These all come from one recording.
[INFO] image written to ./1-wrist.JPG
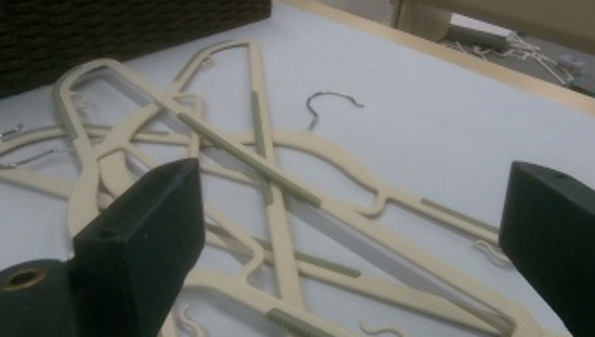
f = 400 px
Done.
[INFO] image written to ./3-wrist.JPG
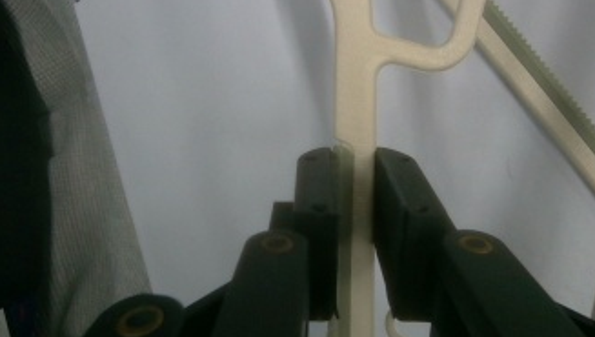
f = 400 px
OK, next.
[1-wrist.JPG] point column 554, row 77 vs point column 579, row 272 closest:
point column 579, row 272
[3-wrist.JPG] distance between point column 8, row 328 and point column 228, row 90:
17cm
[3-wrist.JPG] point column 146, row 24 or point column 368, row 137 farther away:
point column 146, row 24
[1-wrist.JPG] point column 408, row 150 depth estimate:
32cm
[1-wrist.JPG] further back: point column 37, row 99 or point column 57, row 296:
point column 37, row 99
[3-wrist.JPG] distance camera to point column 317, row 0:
14cm
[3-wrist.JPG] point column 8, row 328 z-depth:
20cm
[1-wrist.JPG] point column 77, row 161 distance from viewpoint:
30cm
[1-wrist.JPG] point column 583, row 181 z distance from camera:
30cm
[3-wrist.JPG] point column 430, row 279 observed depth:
7cm
